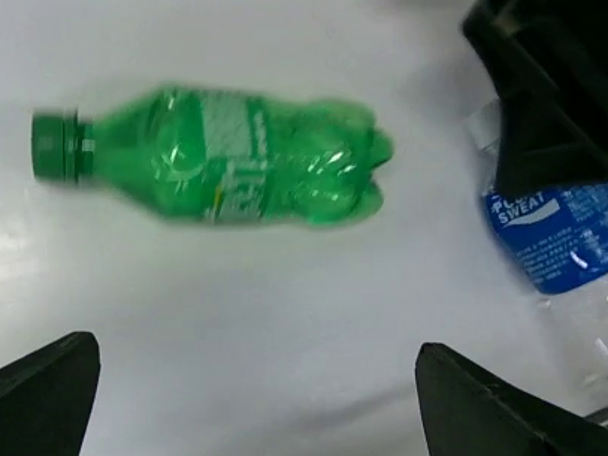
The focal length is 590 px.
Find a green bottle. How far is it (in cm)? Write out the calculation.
Pixel: (233, 159)
Edges: (31, 140), (375, 171)
Size in pixels = sqrt((375 - 31)**2 + (171 - 140)**2) = 345 px
True size ~ 15.6 cm
Depth = focal length * true size / size in pixels = 590 * 15.6 / 345 = 26.7 cm
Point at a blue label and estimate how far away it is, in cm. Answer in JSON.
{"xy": [571, 236], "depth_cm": 31.4}
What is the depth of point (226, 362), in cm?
31.1
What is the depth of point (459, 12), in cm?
35.7
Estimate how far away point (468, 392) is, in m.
0.109
